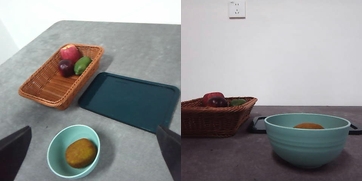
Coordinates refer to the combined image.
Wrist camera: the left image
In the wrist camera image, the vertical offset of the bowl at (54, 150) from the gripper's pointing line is 20 centimeters down.
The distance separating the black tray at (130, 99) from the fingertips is 38 centimeters.
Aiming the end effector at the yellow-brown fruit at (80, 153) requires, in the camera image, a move down.
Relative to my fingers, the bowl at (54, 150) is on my left.
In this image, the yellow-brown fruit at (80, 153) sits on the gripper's left.
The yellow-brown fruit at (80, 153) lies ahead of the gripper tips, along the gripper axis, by 20 centimeters.
